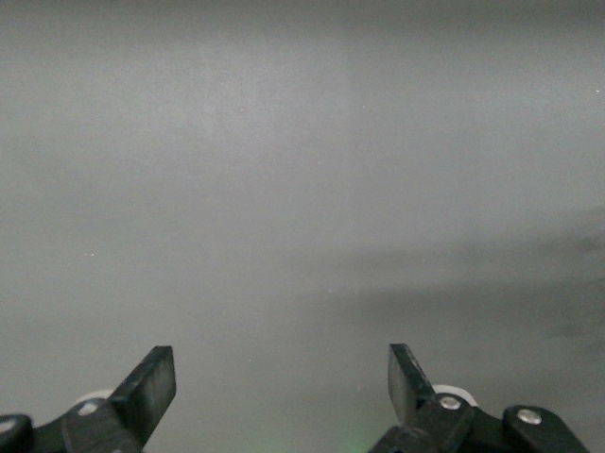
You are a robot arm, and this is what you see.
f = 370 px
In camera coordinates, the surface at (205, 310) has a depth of 0.605 metres.
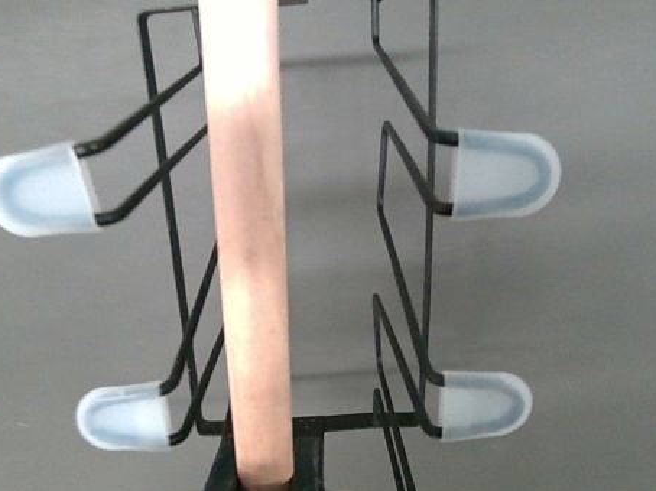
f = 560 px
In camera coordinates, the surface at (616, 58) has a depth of 0.390 metres.
